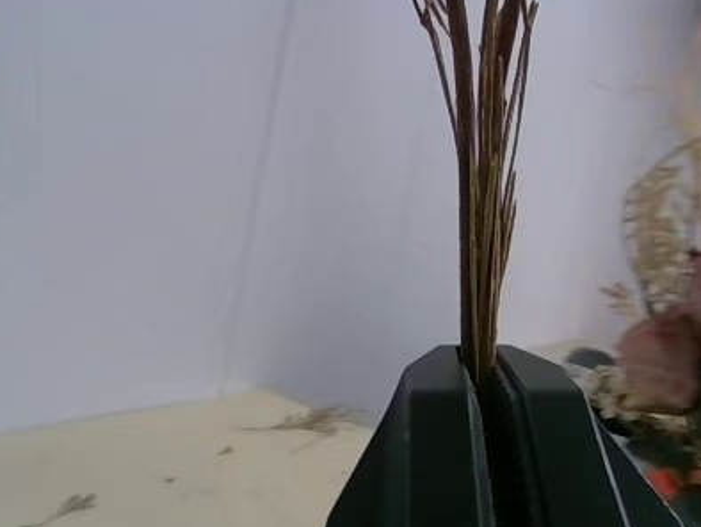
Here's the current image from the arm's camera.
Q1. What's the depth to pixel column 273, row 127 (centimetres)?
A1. 85.9 centimetres

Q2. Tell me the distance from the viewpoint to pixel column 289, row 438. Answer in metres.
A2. 0.800 metres

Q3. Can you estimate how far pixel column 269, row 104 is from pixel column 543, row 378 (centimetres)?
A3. 80.4 centimetres

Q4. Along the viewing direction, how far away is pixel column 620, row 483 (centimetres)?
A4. 6.3 centimetres

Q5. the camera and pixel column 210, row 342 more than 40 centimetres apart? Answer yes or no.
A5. Yes

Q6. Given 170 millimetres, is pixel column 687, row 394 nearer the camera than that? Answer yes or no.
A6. No

